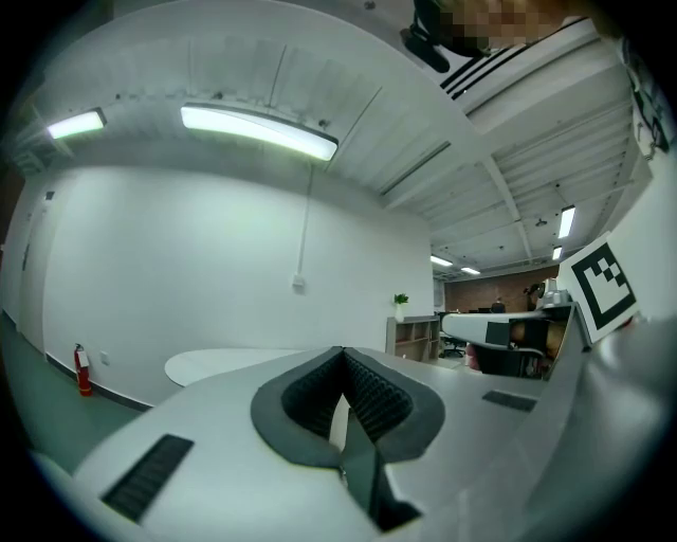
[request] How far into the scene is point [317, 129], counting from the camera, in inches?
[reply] 42.5 inches
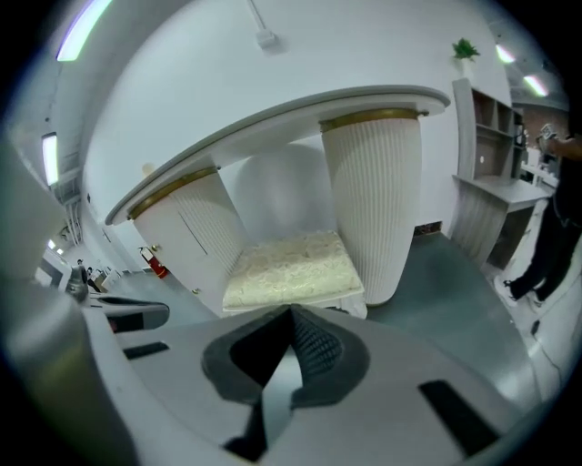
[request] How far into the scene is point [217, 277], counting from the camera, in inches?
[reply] 17.7 inches
